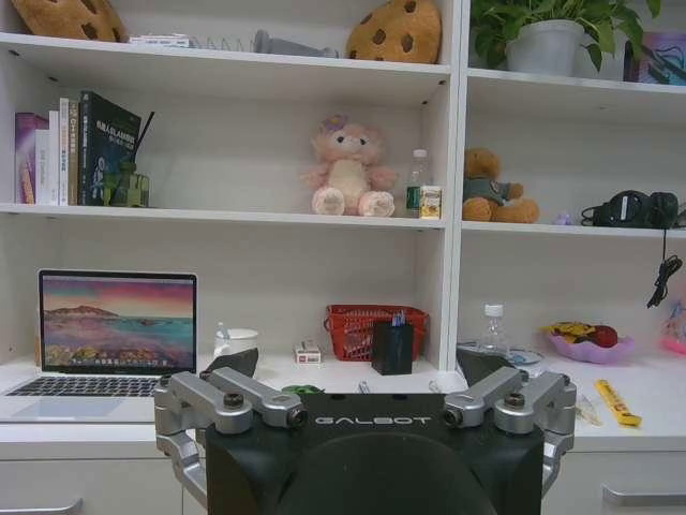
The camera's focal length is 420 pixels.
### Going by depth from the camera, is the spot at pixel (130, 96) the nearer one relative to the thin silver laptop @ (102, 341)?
no

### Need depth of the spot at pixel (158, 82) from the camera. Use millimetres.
1032

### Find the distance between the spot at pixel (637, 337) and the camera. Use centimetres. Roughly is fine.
126

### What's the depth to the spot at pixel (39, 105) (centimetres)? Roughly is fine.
100

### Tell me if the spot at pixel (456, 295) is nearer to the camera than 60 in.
yes

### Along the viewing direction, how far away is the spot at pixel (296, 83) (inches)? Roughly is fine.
40

